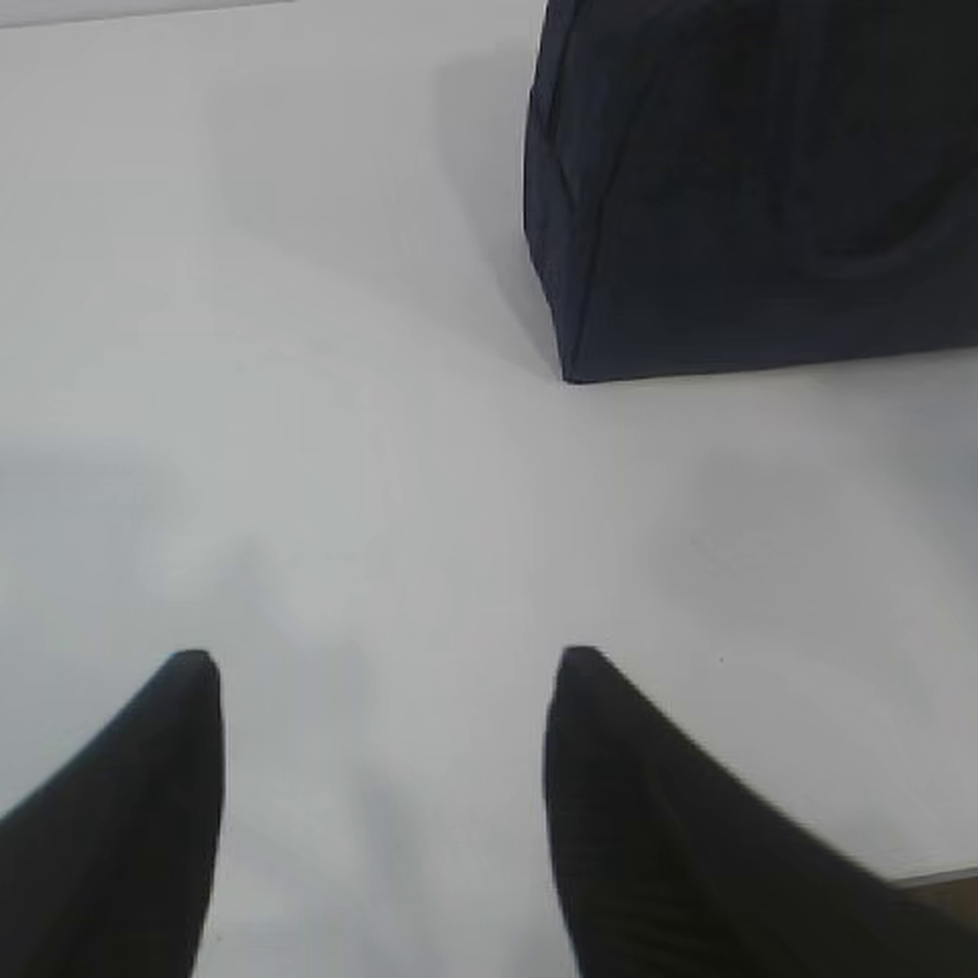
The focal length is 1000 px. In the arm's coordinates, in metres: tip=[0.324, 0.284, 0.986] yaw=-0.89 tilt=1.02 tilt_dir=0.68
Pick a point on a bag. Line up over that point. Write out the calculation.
Bag: pixel (752, 141)
Going straight down, the gripper lands: below the image
Error right in the image ≈ 0.104 m
Error up in the image ≈ 0.197 m
Image right, in the arm's axes = (cos(yaw), sin(yaw)) = (cos(-0.89), sin(-0.89)) = (0.629, -0.777)
Image up, in the arm's axes = (-sin(yaw), cos(yaw)) = (0.777, 0.629)
Move = error right * image right + error up * image up = 0.104 * (0.629, -0.777) + 0.197 * (0.777, 0.629) = (0.218, 0.043) m
Target = tip + move = (0.324, 0.284) + (0.218, 0.043) = (0.542, 0.327) m
Length of the move = sqrt(0.218^2 + 0.043^2) = 0.222 m
Lined up to begin with (within 0.02 m)? 0.222 >= 0.02, so no
